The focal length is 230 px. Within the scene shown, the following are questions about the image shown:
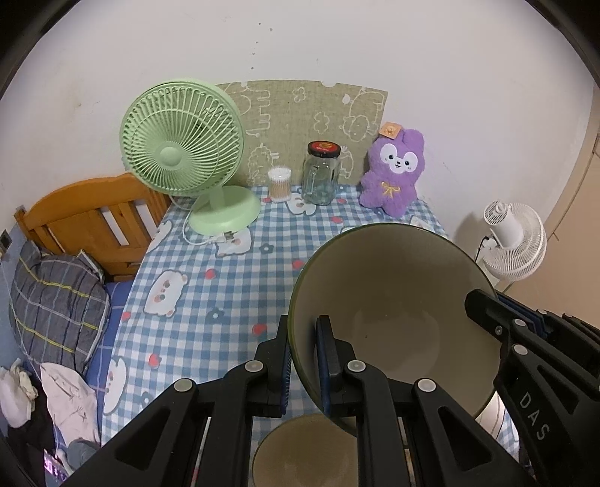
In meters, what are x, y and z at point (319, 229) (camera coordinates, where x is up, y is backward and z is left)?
(0.066, -0.480, -0.035)

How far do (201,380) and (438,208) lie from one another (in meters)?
0.799

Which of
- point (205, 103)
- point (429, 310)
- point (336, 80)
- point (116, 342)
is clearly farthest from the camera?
point (336, 80)

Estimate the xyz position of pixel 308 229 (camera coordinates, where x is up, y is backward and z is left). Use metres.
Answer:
(0.067, -0.479, -0.011)

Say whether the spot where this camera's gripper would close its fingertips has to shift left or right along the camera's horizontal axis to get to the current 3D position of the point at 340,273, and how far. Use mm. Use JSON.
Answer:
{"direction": "right", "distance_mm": 23}

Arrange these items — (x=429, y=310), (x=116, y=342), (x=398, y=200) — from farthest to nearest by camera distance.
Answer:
(x=398, y=200) → (x=116, y=342) → (x=429, y=310)

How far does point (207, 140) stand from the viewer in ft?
0.878

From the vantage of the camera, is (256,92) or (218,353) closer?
(218,353)

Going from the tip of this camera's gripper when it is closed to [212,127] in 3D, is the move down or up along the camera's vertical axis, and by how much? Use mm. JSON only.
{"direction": "up", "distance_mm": 215}

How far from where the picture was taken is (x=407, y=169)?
45.2cm

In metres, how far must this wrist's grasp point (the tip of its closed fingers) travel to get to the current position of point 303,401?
0.203

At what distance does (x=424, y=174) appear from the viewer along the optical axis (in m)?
0.571

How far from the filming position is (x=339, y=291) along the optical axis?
140 mm

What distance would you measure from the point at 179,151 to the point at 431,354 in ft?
1.204

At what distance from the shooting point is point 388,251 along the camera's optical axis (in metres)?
0.143

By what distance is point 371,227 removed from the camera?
0.446 feet

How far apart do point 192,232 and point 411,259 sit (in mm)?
450

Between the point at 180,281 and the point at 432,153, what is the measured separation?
2.256 feet

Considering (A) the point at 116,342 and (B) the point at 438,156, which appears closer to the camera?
(A) the point at 116,342

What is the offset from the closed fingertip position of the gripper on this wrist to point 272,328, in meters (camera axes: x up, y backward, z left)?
(-0.066, -0.203, 0.045)

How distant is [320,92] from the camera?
401 millimetres

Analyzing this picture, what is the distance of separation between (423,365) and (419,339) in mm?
18

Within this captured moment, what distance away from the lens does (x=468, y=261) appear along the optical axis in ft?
0.388

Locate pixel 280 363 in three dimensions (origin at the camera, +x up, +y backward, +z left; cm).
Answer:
(-3.8, -8.0, 0.8)

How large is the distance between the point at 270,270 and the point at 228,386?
1.127 ft

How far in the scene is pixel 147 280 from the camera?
1.217ft

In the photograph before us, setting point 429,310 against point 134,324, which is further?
point 134,324
